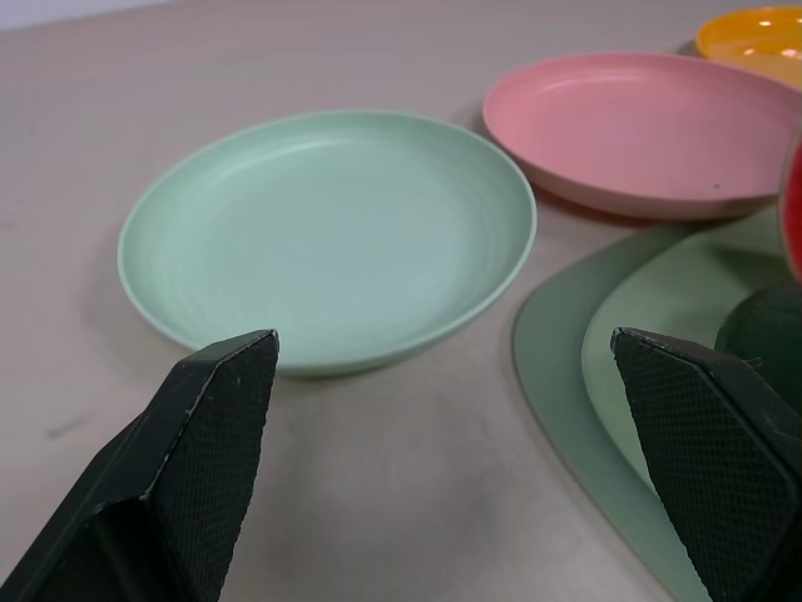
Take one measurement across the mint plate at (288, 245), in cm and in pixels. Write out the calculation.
Physical span ≈ 18.2 cm
Edges: (118, 256), (535, 230)
Apparent span = √((535 − 118)² + (256 − 230)²) = 418 px
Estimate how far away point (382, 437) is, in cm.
17.2
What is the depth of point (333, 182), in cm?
28.2
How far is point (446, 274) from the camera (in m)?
0.225
